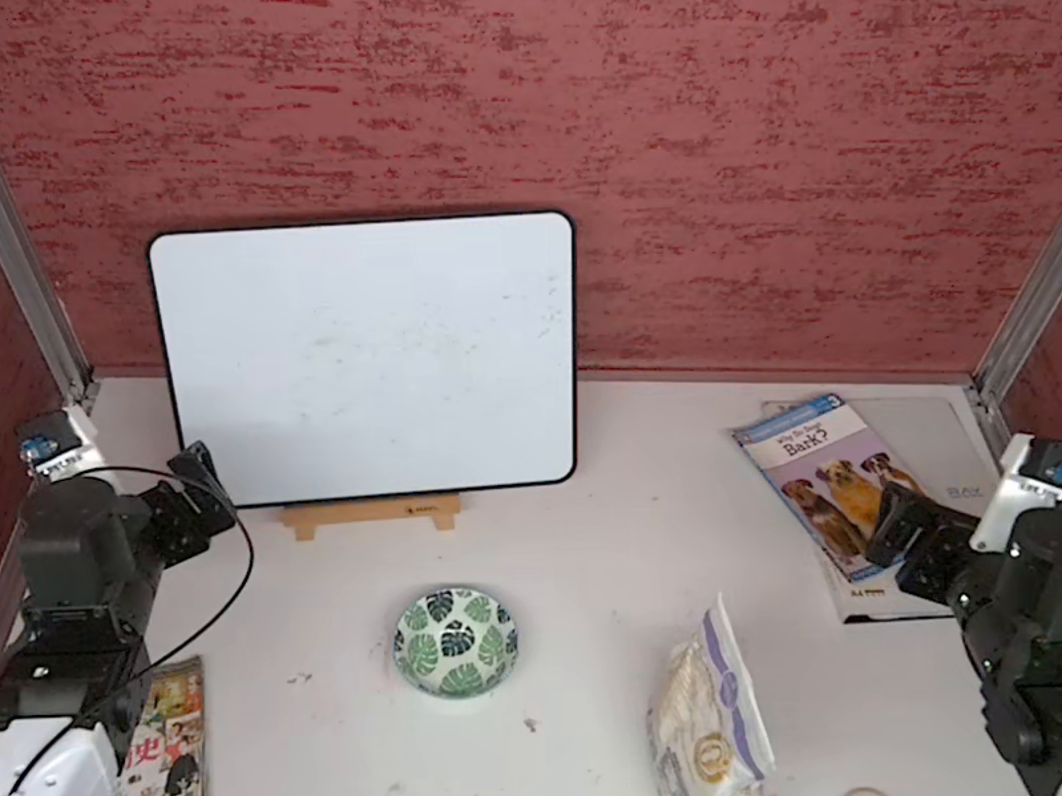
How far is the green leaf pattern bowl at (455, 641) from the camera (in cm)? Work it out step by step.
Opposite edges: (391, 641), (519, 641)
Actual size ≈ 12.6 cm
Apparent size = 519 - 391 = 128 px
Focal length ≈ 960 px
Depth = focal length * actual size / apparent size = 960 * 12.6 / 128 = 94.5 cm
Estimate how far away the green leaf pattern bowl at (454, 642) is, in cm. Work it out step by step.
Opposite edges: (454, 584), (454, 699)
Actual size ≈ 11.3 cm
Apparent size = 699 - 584 = 115 px
Depth = focal length * actual size / apparent size = 960 * 11.3 / 115 = 94.3 cm
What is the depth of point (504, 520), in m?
1.074
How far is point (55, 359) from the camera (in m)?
1.228
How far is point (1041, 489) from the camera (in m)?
0.666
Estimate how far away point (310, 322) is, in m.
0.962
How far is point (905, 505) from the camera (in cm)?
71.5
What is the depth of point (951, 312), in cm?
119.8
